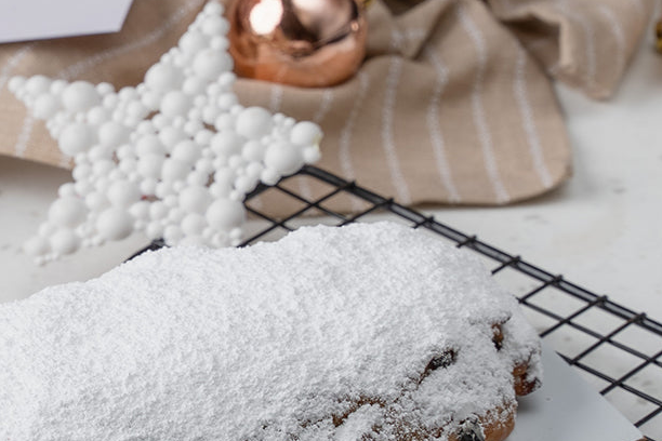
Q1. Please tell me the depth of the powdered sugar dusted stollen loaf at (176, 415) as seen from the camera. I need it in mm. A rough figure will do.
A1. about 537 mm

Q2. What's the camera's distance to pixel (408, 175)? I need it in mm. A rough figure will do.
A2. about 702 mm

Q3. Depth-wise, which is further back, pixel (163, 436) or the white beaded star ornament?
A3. the white beaded star ornament

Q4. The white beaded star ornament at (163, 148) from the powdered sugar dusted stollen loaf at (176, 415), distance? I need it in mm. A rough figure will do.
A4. about 161 mm

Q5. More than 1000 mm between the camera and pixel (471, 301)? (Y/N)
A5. N

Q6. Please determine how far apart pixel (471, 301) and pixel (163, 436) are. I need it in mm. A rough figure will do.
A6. about 91 mm

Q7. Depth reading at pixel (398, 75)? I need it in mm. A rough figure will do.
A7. about 734 mm

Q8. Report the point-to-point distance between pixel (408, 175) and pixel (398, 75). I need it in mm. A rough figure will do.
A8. about 45 mm

